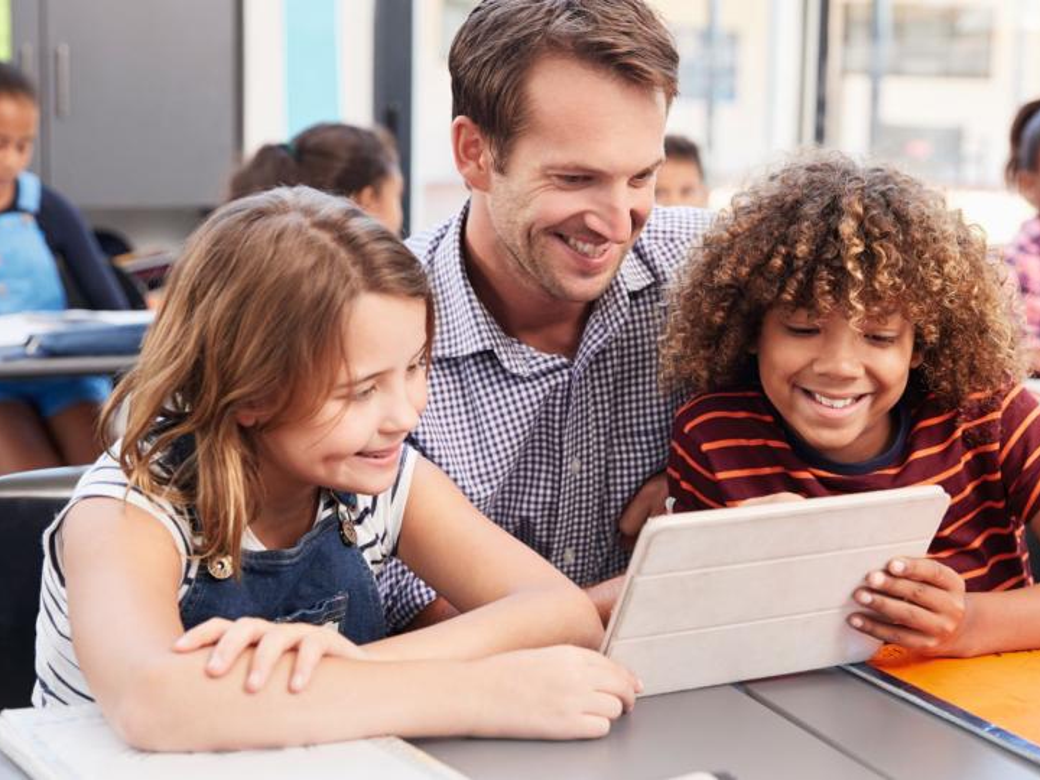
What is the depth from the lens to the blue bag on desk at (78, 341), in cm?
302.1
